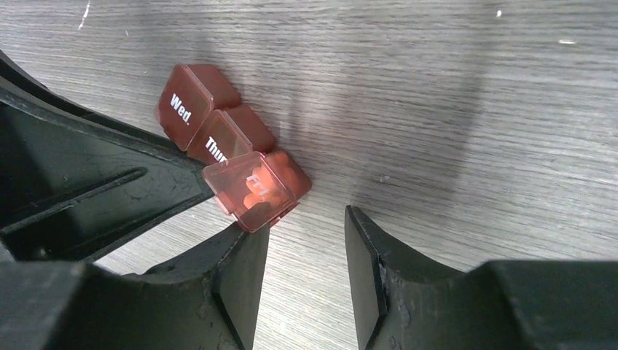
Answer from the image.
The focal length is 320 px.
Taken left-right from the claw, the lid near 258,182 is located 0.7 in to the left.
